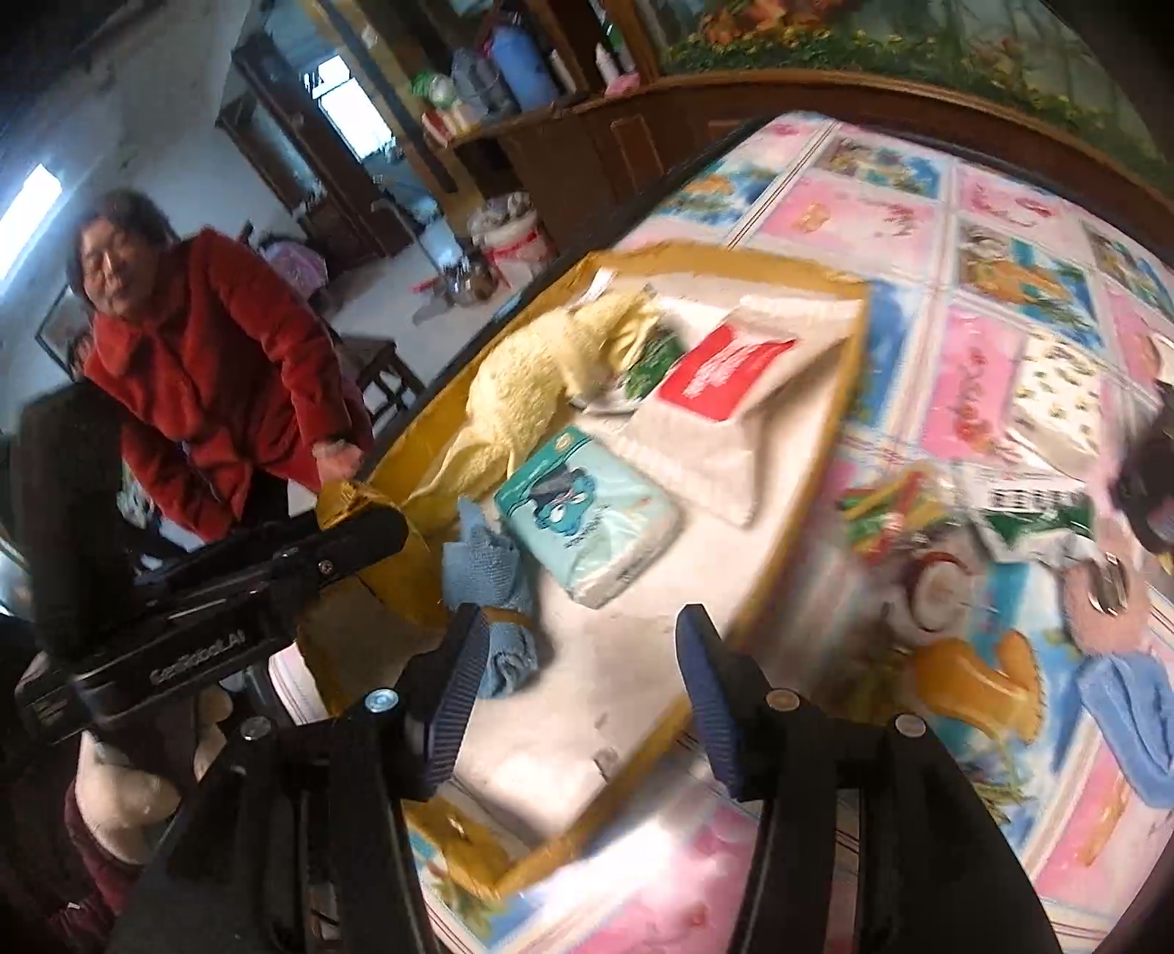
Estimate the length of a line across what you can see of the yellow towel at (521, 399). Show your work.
Actual span ~ 4.6 cm
Opposite edges: (485, 359), (547, 428)
Span in the image = sqrt((547 - 485)**2 + (428 - 359)**2) = 93 px
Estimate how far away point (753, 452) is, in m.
0.160
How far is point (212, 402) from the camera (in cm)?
62.6
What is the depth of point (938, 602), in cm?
12.8
